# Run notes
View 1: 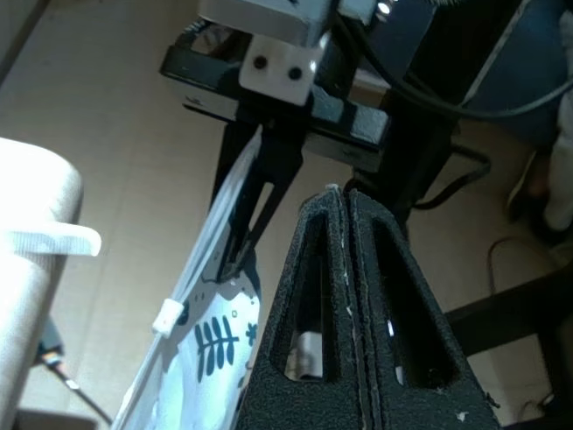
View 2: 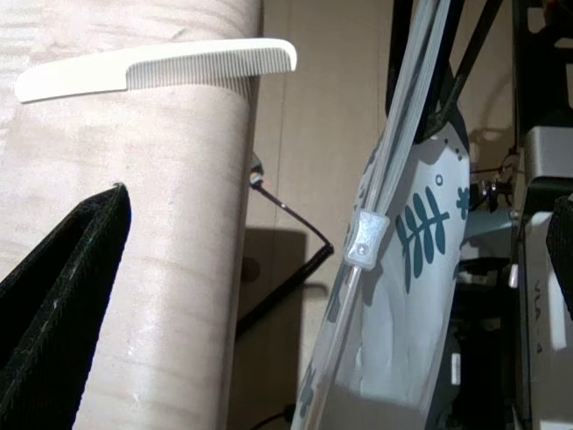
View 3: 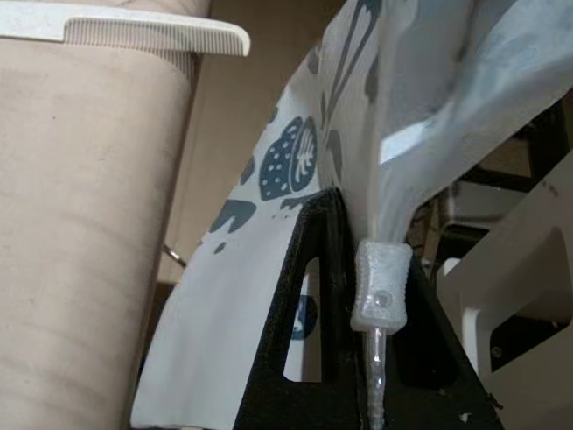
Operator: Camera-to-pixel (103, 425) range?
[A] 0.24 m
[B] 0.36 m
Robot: A
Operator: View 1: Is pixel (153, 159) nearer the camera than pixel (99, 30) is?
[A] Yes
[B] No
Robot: A
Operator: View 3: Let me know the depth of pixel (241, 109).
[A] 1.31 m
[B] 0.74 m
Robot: A
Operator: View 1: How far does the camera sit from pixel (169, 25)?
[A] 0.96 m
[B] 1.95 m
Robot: B
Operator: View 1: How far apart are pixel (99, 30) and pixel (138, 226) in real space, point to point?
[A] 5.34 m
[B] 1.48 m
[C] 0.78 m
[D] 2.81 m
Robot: C
